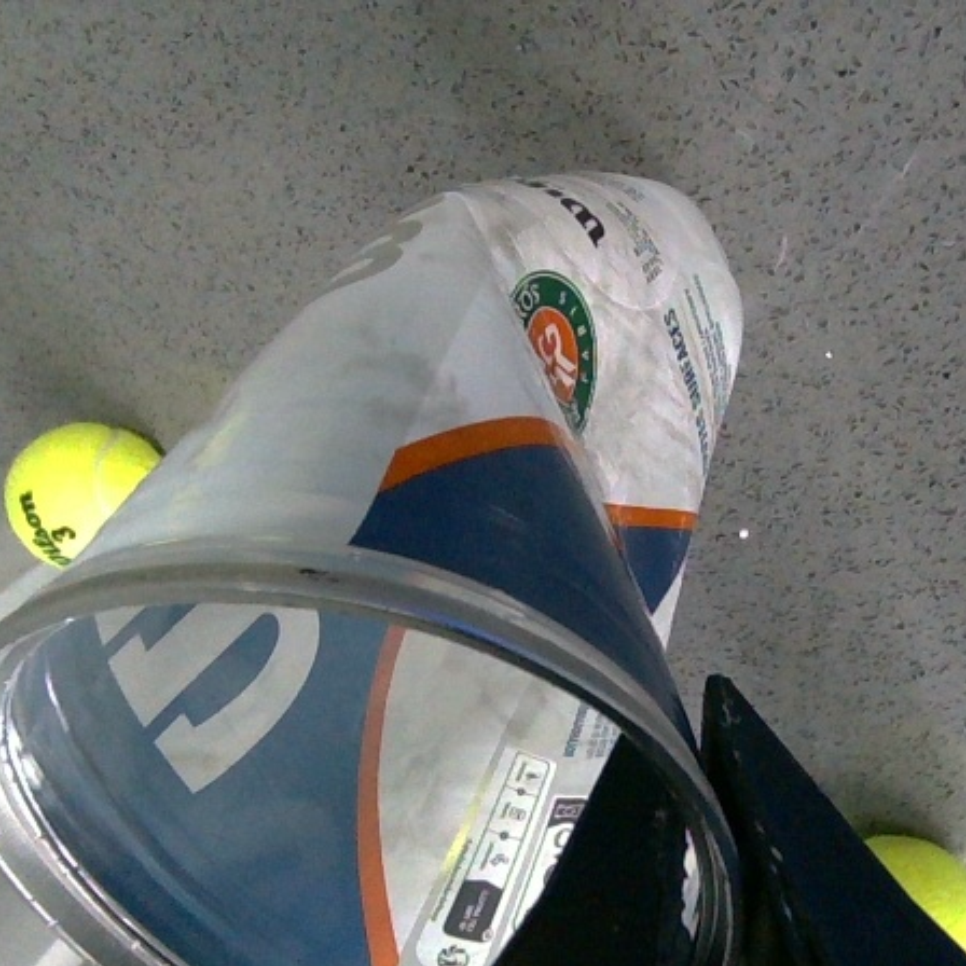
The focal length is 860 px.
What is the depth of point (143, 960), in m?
0.09
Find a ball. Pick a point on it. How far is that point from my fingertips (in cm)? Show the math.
Where the fingertips would meet: at (676, 712), depth ≈ 10.2 cm
Ball: at (67, 484), depth ≈ 36.5 cm
Forward = object depth - fingertip depth = 36.5 - 10.2 = 26.3 cm
Right of the fingertips ≈ -23.6 cm
Down from the fingertips ≈ -4.1 cm
Straight-line distance = √(forward² + right² + down²) = √(26.3² + (-23.6)² + (-4.1)²) = 35.6 cm
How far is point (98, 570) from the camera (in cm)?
6.7
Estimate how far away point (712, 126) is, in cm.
23.8
